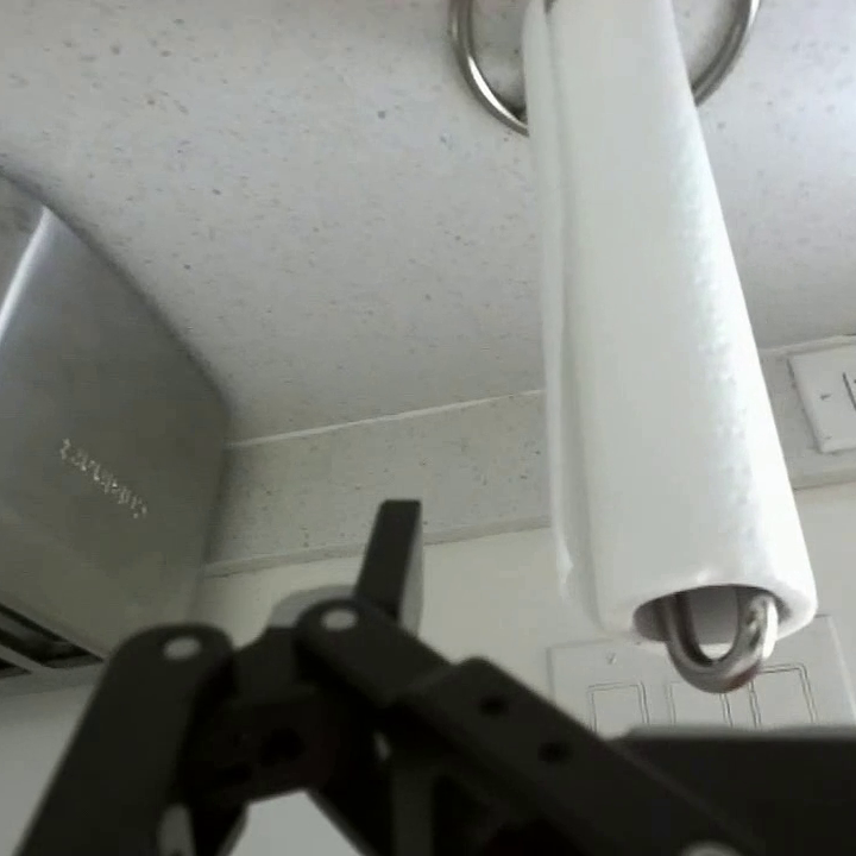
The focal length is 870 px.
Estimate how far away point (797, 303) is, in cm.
57.5
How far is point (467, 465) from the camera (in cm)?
62.8
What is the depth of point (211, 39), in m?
0.405
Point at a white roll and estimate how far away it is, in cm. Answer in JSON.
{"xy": [673, 507], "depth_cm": 22.7}
